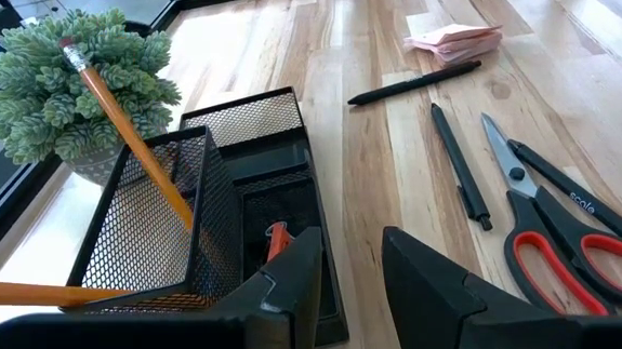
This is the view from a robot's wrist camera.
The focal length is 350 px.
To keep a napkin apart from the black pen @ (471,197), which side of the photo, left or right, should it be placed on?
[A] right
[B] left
[B]
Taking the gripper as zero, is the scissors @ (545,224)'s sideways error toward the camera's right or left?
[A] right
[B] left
[A]
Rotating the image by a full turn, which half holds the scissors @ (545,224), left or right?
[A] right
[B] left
[A]
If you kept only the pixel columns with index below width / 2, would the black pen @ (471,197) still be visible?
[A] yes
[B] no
[B]
